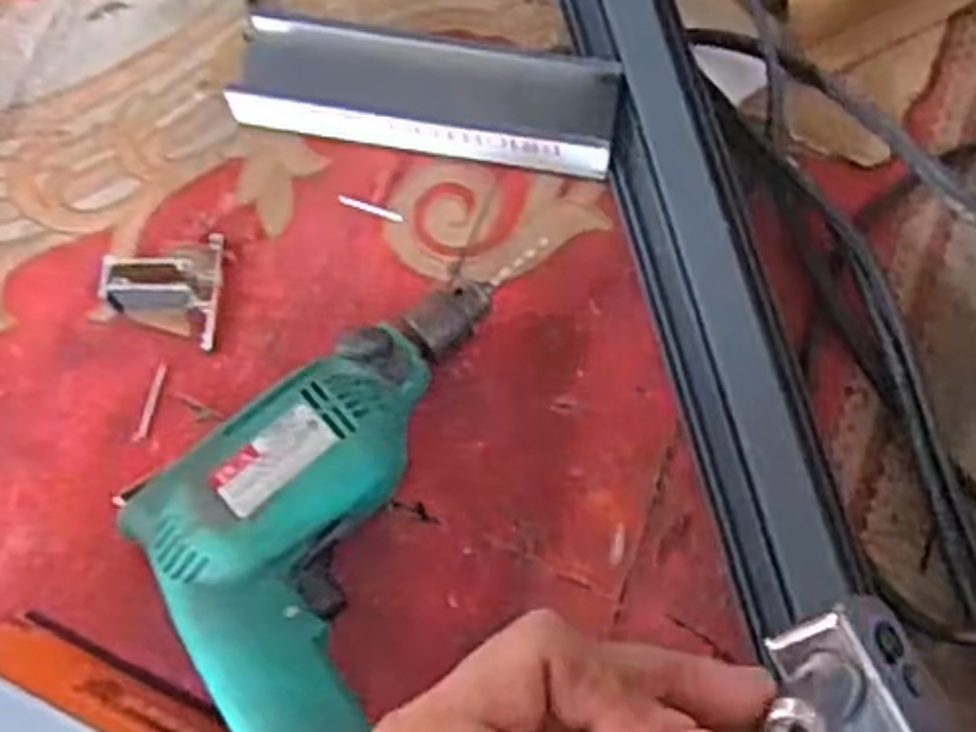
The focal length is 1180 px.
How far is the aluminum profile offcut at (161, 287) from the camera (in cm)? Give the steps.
Opposite edges: (97, 292), (223, 292)
Physical size ≈ 6.0 cm
Size in pixels = 223 − 97 = 126 px
Depth = focal length × physical size ÷ size in pixels = 1180 × 6.0 ÷ 126 = 56.2 cm
